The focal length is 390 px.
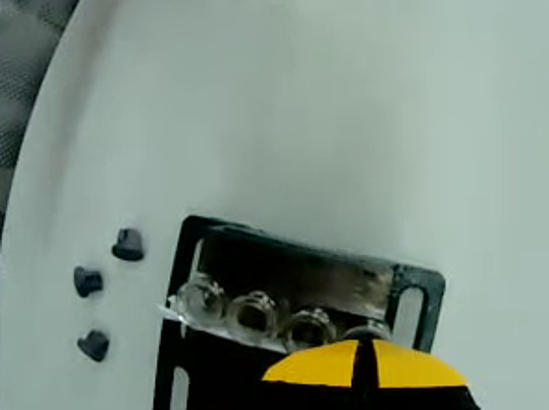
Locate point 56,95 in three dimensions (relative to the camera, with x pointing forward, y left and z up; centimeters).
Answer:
(24.4, 16.1, 7.2)

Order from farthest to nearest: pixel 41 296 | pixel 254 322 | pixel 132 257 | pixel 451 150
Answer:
pixel 41 296 → pixel 132 257 → pixel 451 150 → pixel 254 322

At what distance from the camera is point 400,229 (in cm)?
18.6

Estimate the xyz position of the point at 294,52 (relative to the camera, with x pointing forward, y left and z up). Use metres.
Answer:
(0.209, -0.009, 0.085)

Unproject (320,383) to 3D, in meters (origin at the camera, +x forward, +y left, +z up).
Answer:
(0.087, -0.009, -0.043)

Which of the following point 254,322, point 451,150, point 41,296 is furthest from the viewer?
point 41,296

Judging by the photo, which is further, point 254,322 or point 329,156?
point 329,156

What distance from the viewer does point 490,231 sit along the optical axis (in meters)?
0.176

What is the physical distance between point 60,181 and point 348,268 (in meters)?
0.195

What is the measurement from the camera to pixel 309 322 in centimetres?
14.2

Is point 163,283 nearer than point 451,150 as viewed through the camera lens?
No

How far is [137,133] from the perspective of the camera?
0.223m

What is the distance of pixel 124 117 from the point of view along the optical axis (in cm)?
22.7

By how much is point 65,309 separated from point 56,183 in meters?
0.080

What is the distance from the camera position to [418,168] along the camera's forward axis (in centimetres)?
18.7

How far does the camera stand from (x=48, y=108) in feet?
0.801

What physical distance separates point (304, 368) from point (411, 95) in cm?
15.4

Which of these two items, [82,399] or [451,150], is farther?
[82,399]

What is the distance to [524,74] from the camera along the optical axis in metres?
0.179

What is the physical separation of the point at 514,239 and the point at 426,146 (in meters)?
0.068

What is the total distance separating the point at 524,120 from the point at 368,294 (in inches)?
5.14

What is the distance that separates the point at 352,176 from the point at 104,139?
15.3 cm

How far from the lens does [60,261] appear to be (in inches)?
8.94
